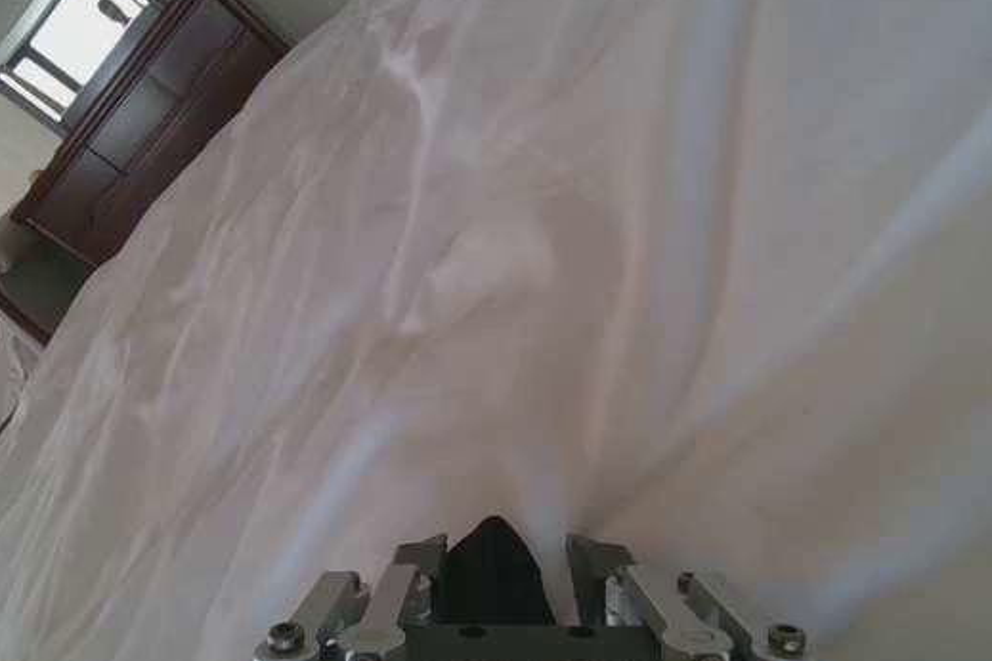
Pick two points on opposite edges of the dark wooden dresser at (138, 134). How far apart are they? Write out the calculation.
Physical span ≈ 113.7 cm
Edges: (51, 240), (245, 6)
Span in the image = √((245 - 51)² + (240 - 6)²) = 304 px
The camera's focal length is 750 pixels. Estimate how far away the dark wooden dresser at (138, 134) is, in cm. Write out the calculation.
Depth = focal length · physical span / span in the image = 750 · 113.7 / 304 = 280.5 cm
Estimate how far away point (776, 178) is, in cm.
21.2
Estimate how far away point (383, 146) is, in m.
0.527
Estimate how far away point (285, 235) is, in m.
0.548
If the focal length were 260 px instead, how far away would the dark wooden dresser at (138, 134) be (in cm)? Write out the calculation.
Depth = focal length · physical span / span in the image = 260 · 113.7 / 304 = 97.2 cm
